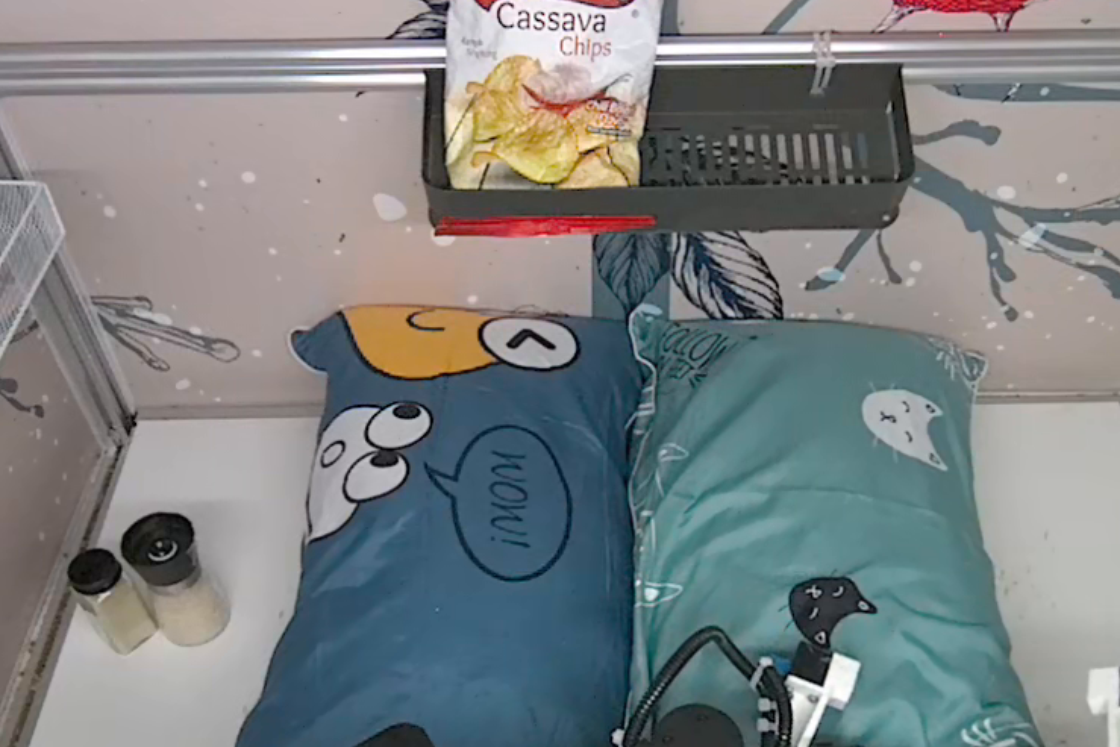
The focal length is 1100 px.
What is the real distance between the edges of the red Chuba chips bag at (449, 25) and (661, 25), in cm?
16.7
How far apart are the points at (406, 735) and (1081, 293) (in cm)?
94.8
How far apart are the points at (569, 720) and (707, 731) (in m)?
0.192
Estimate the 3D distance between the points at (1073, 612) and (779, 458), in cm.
35.0
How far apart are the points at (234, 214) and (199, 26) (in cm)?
19.5
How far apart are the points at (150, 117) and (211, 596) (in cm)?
44.8
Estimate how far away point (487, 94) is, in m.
0.884
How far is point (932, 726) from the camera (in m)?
0.850
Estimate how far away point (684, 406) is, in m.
1.046
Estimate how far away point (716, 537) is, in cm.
93.3
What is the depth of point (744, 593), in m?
0.892
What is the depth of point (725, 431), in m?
0.995
